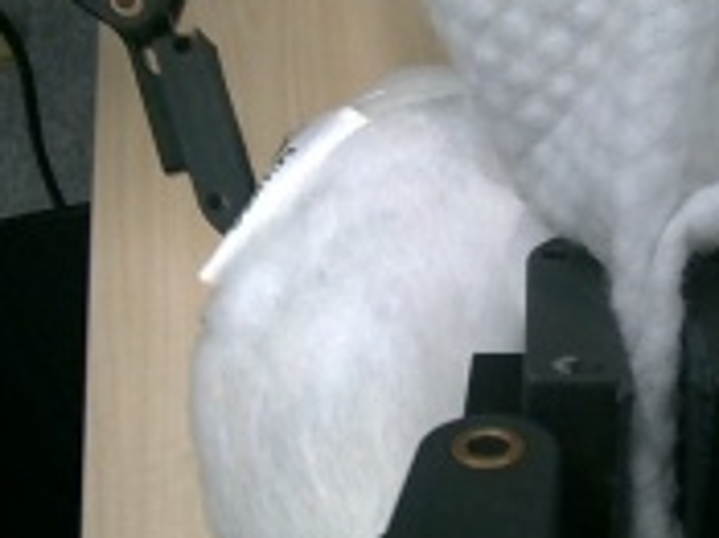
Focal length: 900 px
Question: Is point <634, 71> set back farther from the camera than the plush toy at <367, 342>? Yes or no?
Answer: no

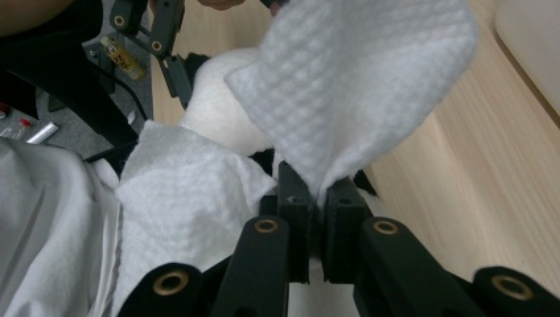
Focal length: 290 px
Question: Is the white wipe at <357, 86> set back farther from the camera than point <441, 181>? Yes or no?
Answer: no

